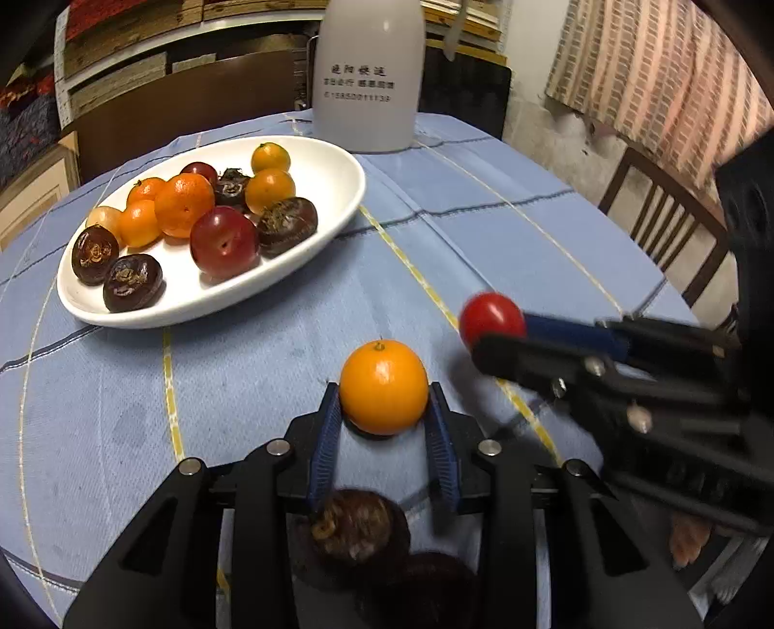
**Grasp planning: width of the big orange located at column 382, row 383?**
The estimated width of the big orange located at column 382, row 383 is 3.3 cm.

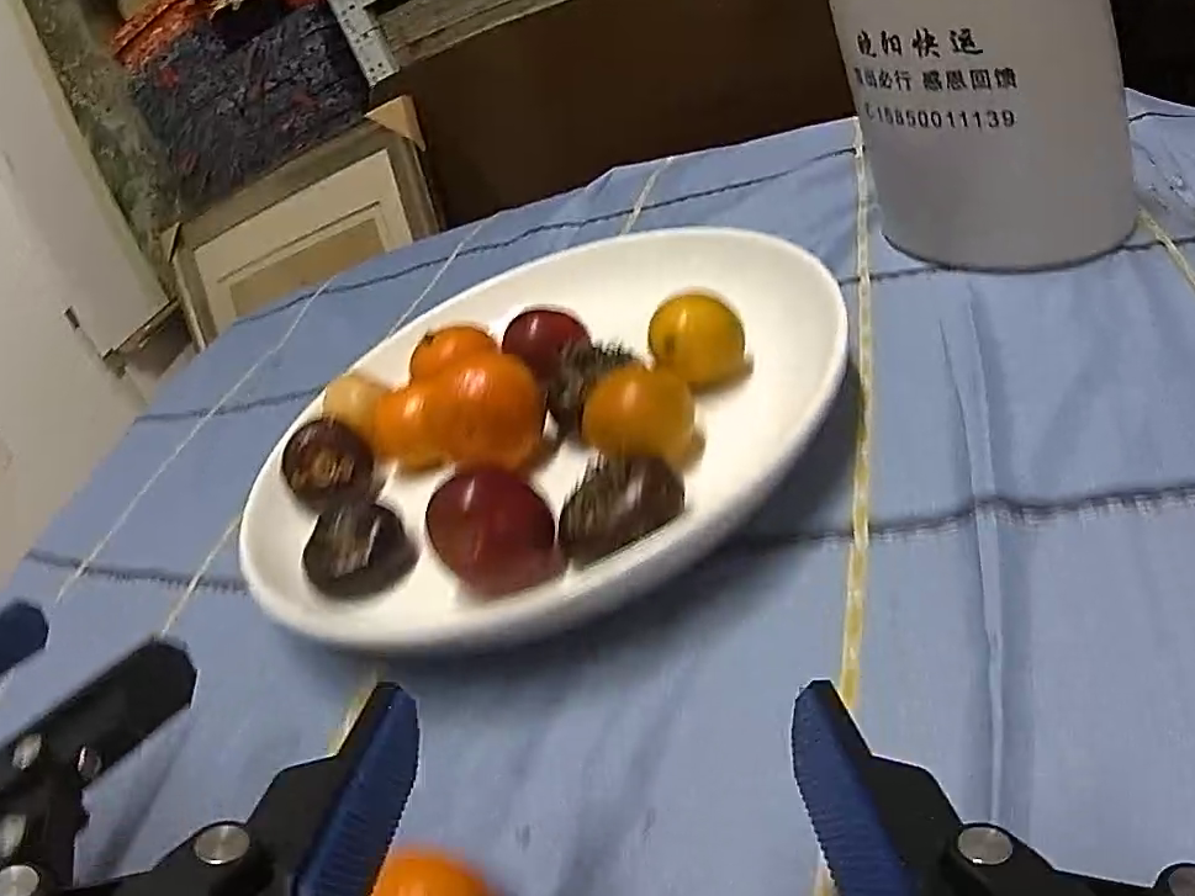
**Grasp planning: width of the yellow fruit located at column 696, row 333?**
The estimated width of the yellow fruit located at column 696, row 333 is 3.7 cm.

